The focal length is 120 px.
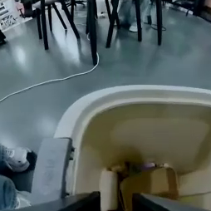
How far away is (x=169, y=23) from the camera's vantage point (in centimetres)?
167.3

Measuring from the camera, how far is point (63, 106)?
0.728 meters

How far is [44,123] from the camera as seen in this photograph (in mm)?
665

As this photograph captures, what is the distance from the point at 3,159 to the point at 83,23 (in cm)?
189.6

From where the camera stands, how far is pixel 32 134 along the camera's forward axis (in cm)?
62.7

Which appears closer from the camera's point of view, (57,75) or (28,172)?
(28,172)

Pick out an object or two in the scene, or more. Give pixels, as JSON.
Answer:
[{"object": "open trash bin", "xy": [100, 101]}]

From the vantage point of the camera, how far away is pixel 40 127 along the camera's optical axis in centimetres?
65.0

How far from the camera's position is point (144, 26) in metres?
1.539

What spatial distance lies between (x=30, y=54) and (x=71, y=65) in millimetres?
650

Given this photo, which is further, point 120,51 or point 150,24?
point 150,24

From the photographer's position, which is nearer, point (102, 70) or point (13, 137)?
point (13, 137)

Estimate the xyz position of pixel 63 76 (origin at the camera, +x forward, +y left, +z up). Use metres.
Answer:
(0.916, 0.303, 0.213)

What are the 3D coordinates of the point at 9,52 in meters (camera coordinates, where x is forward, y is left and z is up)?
(1.453, 1.246, 0.741)

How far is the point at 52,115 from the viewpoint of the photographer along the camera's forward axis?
2.275ft

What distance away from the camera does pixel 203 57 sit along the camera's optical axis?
1.045 meters

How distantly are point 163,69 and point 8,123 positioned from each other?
1120mm

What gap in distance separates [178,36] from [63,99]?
1.481 metres
